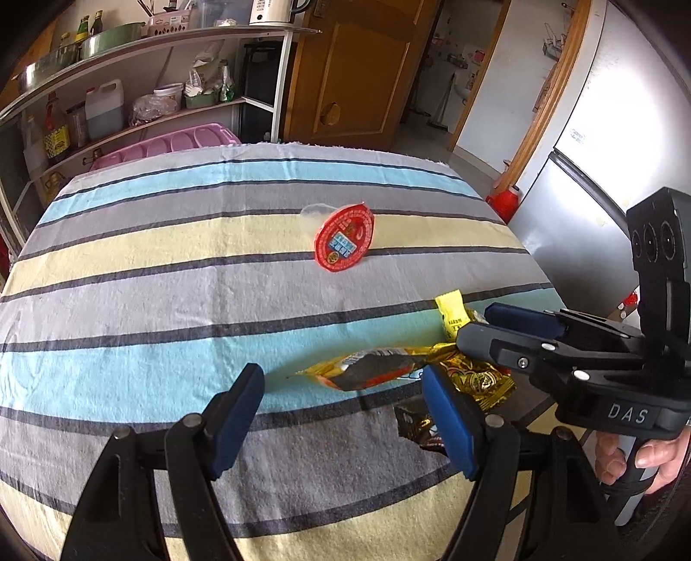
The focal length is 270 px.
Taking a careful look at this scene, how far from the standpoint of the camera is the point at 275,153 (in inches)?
10.44

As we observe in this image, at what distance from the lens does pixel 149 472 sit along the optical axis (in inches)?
2.13

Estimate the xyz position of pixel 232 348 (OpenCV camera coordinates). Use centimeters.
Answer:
(-5.6, 2.6, 12.8)

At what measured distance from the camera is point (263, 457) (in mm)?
99

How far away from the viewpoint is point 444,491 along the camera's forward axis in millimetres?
100

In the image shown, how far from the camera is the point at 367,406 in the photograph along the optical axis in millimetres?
124

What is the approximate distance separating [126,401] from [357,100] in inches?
55.04

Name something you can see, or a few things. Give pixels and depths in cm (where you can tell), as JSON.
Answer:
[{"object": "long yellow-and-silver wrapper", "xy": [372, 371], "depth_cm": 11.3}, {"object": "wooden door", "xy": [359, 74], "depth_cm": 90.4}, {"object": "fridge", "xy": [605, 181]}, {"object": "pink tray", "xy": [172, 140], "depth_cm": 64.9}, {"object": "red foil lid", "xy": [346, 242], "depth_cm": 16.2}, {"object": "striped tablecloth", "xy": [129, 302], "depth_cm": 12.5}]

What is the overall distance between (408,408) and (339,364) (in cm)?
4.8

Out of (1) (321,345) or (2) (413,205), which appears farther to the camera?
(2) (413,205)

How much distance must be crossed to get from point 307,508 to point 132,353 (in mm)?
118

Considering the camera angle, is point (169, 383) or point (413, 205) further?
point (413, 205)

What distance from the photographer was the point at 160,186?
198 millimetres

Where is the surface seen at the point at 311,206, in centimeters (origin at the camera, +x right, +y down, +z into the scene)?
(-2.6, -7.6, 21.4)

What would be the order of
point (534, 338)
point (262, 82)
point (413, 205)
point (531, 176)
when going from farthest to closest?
point (531, 176), point (262, 82), point (413, 205), point (534, 338)

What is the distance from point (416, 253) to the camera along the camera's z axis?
0.204 m

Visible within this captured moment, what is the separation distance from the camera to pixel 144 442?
0.195 feet

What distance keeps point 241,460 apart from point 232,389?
0.037 metres
